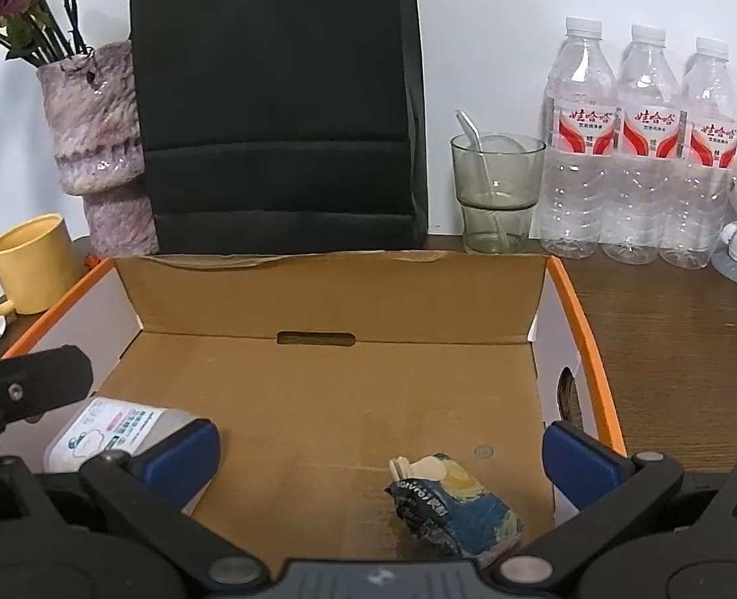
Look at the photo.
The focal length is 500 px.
Does the spot at column 150, row 385 fall at a range of less than 0.8 meters from the camera? (yes/no) -> Yes.
Does the spot at column 436, row 401 fall at a range of less than 0.5 meters from the camera? (yes/no) -> Yes.
Does the spot at column 322, row 548 fall at a range of less than 0.1 meters from the camera? (yes/no) -> No.
Does the spot at column 309, row 199 fall at a range of less than 0.7 meters from the camera? (yes/no) -> Yes.
